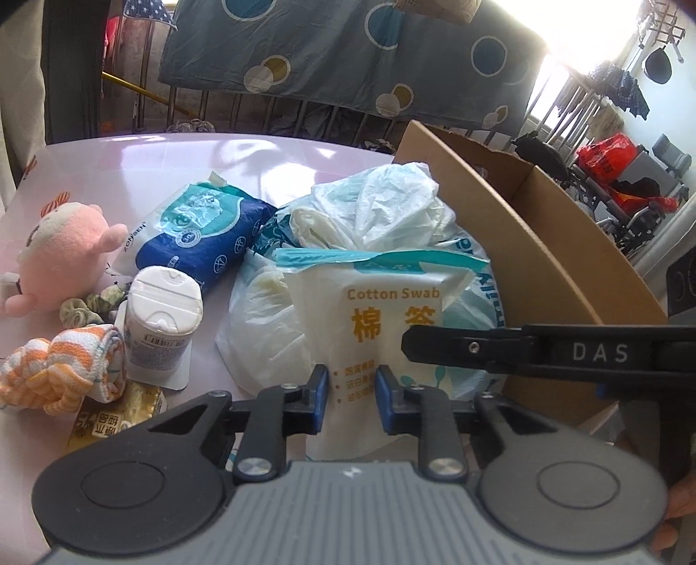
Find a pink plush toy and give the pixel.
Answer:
(61, 257)

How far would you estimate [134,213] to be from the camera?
0.286 m

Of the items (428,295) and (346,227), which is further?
(346,227)

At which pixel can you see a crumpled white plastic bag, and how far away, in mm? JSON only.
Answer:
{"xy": [374, 209], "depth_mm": 229}

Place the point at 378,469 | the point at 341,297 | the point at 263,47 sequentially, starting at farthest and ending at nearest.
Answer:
1. the point at 263,47
2. the point at 341,297
3. the point at 378,469

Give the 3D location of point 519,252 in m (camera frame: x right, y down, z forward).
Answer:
(0.144, -0.037, 0.251)

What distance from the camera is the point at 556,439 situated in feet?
0.201

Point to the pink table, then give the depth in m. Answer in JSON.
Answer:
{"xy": [174, 161], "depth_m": 0.358}

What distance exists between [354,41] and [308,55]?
0.655ft

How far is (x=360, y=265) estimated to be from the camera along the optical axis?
0.145 m

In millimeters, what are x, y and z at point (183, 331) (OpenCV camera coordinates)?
(-95, 21, 166)

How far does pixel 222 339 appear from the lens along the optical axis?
0.224 meters

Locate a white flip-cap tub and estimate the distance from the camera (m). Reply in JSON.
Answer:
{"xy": [161, 317], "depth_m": 0.160}

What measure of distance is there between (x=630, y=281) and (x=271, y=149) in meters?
0.570

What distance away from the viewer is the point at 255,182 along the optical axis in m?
0.376

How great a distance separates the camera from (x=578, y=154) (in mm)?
1257

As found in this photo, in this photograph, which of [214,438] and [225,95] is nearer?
[214,438]

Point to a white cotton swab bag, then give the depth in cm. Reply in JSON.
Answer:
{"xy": [383, 313], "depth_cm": 15.0}

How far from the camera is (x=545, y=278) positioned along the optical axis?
0.749 ft

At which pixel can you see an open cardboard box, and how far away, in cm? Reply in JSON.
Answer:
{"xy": [535, 252], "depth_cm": 23.5}

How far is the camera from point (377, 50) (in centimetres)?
109.4

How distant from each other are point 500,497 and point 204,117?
1.623 m

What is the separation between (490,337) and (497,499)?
0.318ft
